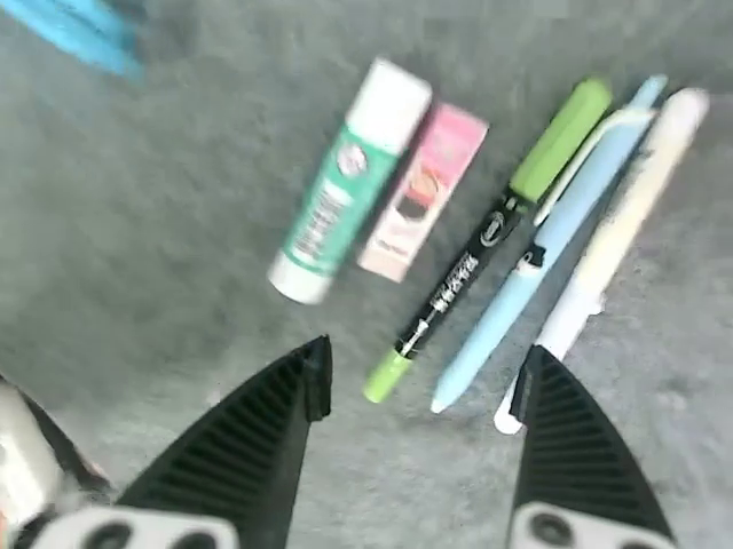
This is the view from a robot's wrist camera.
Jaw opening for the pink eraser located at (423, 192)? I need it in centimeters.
~1.6 centimetres.

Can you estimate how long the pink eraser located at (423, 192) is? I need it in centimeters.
~5.9 centimetres.

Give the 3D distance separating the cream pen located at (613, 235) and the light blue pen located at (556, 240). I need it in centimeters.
~2.0 centimetres.

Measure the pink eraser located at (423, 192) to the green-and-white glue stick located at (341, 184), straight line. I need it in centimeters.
~2.6 centimetres.

